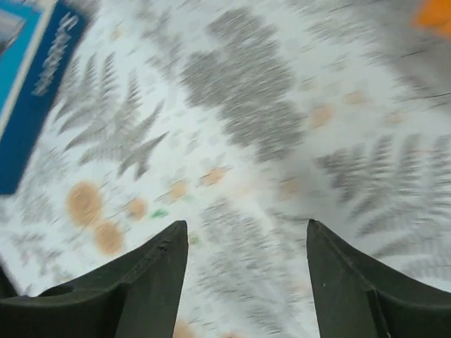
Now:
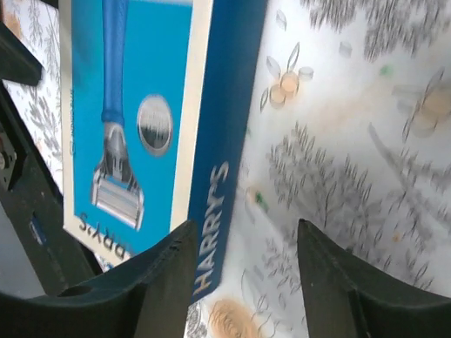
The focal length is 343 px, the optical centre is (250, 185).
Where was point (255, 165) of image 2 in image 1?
[193, 220]
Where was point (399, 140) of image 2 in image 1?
[273, 203]
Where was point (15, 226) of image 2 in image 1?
out of view
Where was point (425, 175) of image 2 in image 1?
[286, 220]
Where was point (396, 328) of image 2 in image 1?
on the gripper
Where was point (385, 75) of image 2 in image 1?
[265, 172]
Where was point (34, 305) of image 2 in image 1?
on the gripper
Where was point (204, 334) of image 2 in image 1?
out of view
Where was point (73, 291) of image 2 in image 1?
on the gripper
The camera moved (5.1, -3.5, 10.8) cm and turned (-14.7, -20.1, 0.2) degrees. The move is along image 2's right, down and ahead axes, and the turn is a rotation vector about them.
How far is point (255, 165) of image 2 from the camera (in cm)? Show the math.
Match in image 1: (193, 220)
Lens distortion: small
With the camera's turn undone = (193, 220) rotated by (14.7, 20.1, -0.2) degrees = (315, 130)
Shift in x = 315 - 255 = 60 px
Pixels from centre = 315 - 250 = 65 px
Depth = (focal length · move right - pixels from centre · move ahead) / shift = (343 · 5.1 - 65 · 10.8) / 60 = (1749.3 - 702) / 60 = 1047.3 / 60 = 17.5 cm
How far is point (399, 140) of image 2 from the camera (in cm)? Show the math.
Match in image 1: (273, 203)
Lens distortion: small
With the camera's turn undone = (273, 203) rotated by (14.7, 20.1, -0.2) degrees = (405, 110)
Shift in y = 110 - 140 = -30 px
Pixels from centre = 110 - 185 = -75 px
Depth = (focal length · move down - pixels from centre · move ahead) / shift = (343 · (-3.5) - (-75) · 10.8) / (-30) = (-1200.5 - (-810)) / (-30) = -390.5 / (-30) = 13.0 cm
